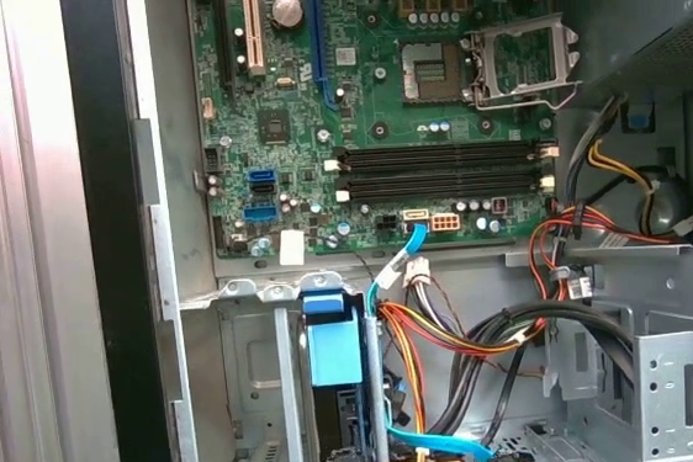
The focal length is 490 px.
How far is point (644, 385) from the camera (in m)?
0.22
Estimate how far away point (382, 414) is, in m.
0.23
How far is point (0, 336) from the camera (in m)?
0.35
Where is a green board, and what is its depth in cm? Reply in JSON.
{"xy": [364, 51], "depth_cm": 33.8}
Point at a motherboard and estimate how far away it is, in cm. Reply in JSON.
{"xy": [347, 136], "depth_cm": 33.9}
